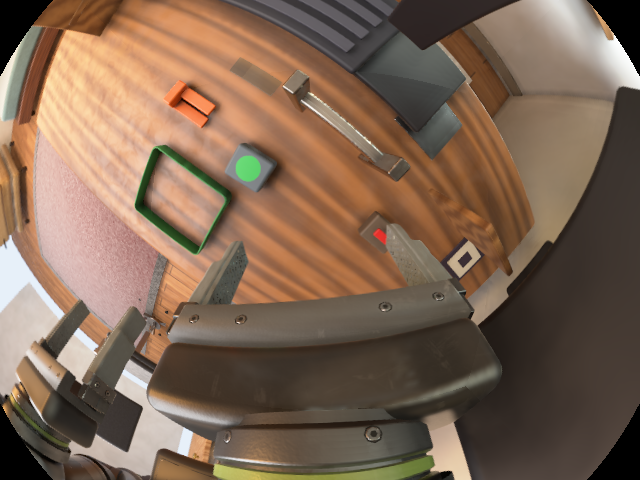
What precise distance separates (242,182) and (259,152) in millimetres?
48

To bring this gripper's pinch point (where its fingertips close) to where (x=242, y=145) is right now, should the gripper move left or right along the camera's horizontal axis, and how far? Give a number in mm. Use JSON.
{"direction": "left", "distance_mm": 100}

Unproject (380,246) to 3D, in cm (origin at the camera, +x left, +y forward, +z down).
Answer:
(-9.8, 34.0, 1.0)

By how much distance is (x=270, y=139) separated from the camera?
280mm

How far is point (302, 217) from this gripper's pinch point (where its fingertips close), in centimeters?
17.9

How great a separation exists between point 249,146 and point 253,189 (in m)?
0.061

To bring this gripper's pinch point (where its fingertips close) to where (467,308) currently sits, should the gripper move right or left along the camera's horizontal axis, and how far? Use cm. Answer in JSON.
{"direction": "right", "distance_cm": 5.5}

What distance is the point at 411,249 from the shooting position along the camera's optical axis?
12.2cm

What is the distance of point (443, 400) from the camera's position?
3.7 centimetres

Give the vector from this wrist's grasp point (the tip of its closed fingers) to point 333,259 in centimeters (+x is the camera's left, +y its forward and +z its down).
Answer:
(-2.7, 21.0, 3.1)

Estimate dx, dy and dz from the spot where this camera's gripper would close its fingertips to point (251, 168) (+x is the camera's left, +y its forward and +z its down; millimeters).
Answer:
(89, 108, -99)

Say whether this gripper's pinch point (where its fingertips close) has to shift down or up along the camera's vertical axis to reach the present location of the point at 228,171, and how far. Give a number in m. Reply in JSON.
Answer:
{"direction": "up", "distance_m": 0.098}

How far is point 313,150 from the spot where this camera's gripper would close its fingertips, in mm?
181

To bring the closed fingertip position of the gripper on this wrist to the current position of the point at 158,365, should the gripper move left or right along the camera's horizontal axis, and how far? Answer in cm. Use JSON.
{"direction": "left", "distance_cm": 5.0}

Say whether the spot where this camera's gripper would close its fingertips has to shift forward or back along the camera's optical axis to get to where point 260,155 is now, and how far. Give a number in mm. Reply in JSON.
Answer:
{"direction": "forward", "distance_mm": 102}

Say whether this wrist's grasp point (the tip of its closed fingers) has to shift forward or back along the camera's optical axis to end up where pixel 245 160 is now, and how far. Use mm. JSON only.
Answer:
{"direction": "forward", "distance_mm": 102}

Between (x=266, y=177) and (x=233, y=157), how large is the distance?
0.055 metres

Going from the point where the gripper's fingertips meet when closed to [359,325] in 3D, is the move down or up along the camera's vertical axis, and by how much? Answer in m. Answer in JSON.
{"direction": "down", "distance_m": 0.024}

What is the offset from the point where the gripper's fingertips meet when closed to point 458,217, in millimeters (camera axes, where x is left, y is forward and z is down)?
(-172, 61, -30)

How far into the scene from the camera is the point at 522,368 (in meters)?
0.083
